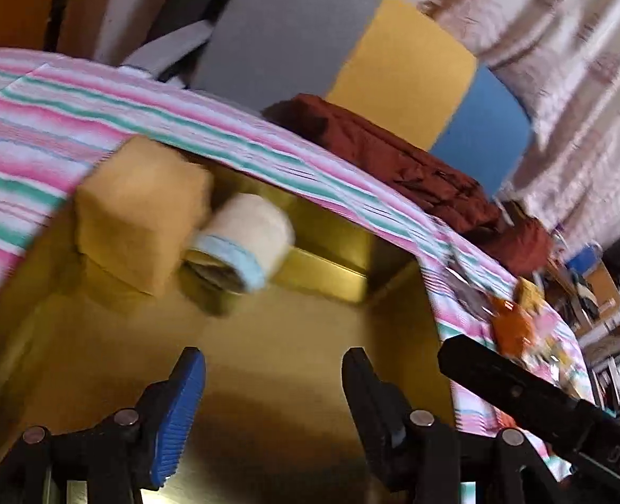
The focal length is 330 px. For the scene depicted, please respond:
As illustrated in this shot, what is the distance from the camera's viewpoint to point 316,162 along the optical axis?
41.8 centimetres

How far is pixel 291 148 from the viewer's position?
0.410m

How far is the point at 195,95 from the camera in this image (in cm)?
39.2

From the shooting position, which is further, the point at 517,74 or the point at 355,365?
the point at 517,74

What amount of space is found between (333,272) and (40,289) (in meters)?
0.232

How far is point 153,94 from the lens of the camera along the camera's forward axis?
13.64 inches

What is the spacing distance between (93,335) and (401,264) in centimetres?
25.8

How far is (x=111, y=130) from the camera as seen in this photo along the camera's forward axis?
0.269 meters

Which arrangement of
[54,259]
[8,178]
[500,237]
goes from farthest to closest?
[500,237]
[8,178]
[54,259]

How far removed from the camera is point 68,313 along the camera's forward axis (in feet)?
0.492

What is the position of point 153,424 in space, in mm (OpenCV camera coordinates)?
(-39, 44, 67)

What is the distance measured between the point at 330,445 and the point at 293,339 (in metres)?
0.080

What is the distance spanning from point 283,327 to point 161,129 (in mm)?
247

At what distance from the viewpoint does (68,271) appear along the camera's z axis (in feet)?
0.534

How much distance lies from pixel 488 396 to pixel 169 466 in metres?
0.112

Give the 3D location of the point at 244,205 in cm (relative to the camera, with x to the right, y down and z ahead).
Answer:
(-4.6, -3.4, 22.9)

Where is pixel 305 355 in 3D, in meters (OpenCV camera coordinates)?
(-0.002, 0.073, 0.223)

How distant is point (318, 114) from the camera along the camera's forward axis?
75.6 cm

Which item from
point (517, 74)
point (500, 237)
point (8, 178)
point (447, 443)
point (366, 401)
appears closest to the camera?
point (447, 443)

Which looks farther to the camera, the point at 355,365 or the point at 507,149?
the point at 507,149

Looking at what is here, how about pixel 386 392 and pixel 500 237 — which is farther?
pixel 500 237

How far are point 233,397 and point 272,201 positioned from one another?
0.151 meters

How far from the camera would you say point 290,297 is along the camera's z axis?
250 millimetres
